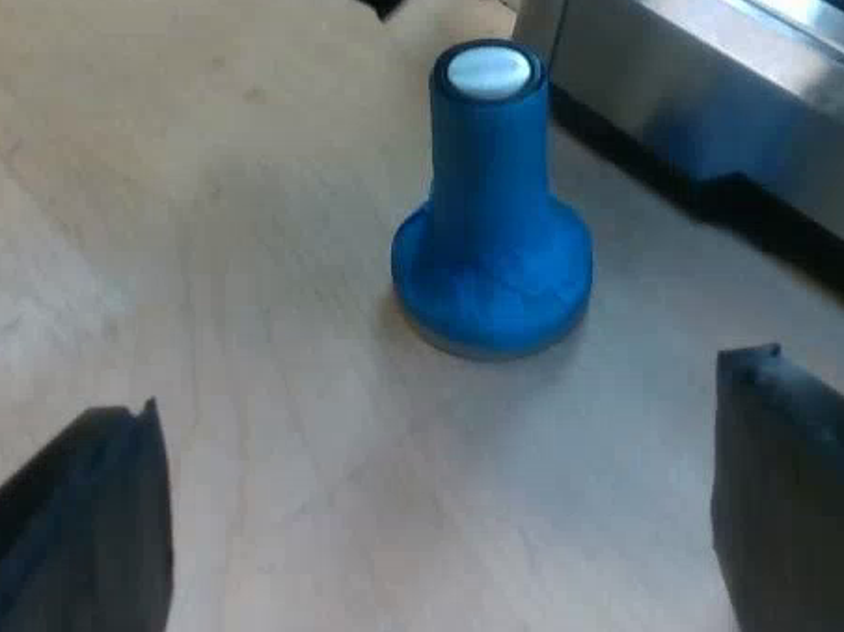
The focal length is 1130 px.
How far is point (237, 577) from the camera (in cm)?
24.2
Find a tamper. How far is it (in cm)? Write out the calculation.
Position in the image: (489, 215)
Edge pixels: (492, 40), (492, 353)
Span in pixels = 353 - 40 = 313 px
Physical span ~ 7.4 cm
Depth = focal length * physical span / span in pixels = 1130 * 7.4 / 313 = 26.7 cm
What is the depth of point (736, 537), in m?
0.112
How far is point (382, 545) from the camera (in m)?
0.245
